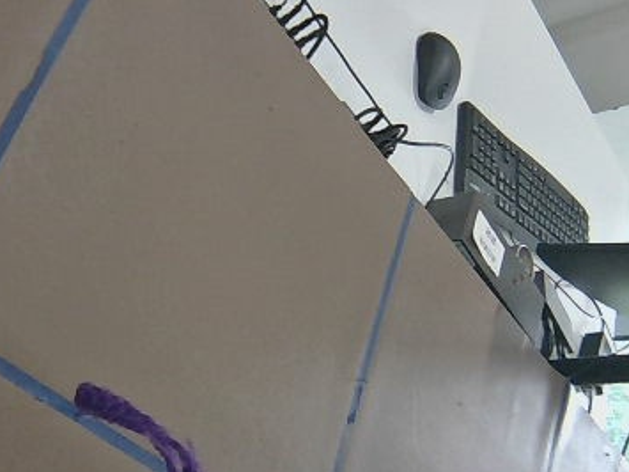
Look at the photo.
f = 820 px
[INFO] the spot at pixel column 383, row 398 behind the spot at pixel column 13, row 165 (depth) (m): 0.284
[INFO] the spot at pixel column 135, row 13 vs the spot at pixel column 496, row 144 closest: spot at pixel column 135, row 13
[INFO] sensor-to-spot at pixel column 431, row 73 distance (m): 1.143
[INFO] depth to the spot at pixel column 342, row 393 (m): 0.741
